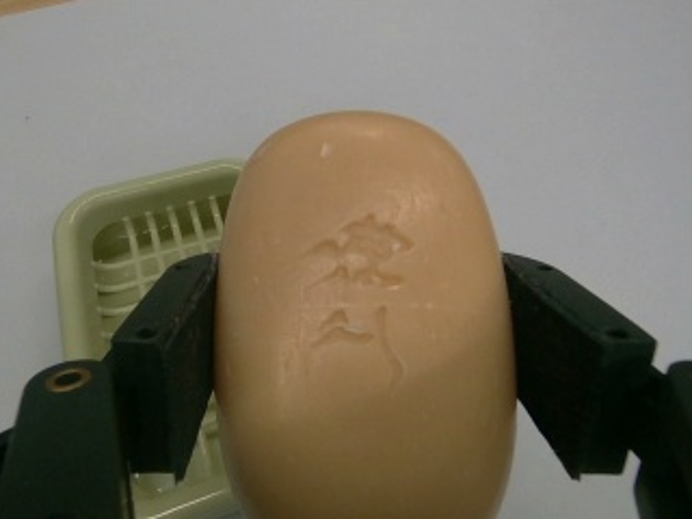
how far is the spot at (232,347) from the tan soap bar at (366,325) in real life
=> 2.4 centimeters
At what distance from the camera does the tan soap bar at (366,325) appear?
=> 7.6 centimeters
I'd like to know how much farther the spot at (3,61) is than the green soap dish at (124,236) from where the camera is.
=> 5.8 centimeters
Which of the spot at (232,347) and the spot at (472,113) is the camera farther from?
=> the spot at (472,113)
